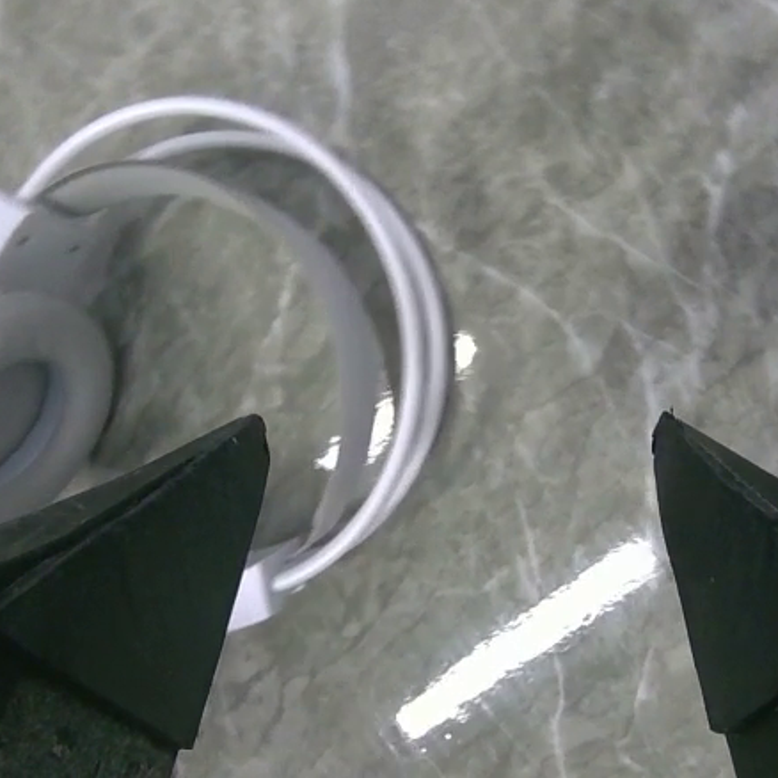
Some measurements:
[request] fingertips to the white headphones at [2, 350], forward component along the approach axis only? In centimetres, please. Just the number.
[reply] 7
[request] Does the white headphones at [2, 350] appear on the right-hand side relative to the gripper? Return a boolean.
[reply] false
